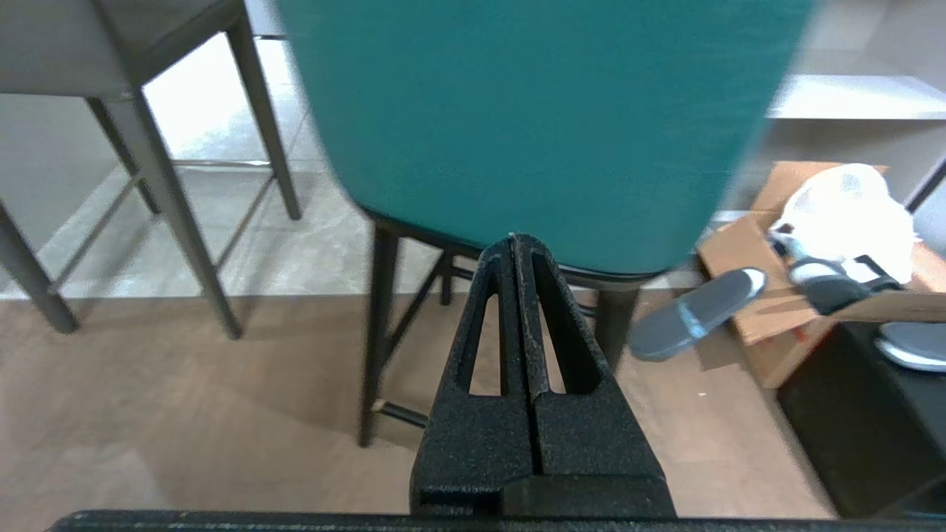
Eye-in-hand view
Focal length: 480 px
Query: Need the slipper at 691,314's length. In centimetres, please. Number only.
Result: 29.7
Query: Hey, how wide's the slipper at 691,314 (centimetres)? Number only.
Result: 9.4
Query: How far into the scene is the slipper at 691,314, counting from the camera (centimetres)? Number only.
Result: 95.2
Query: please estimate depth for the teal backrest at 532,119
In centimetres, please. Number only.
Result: 30.5
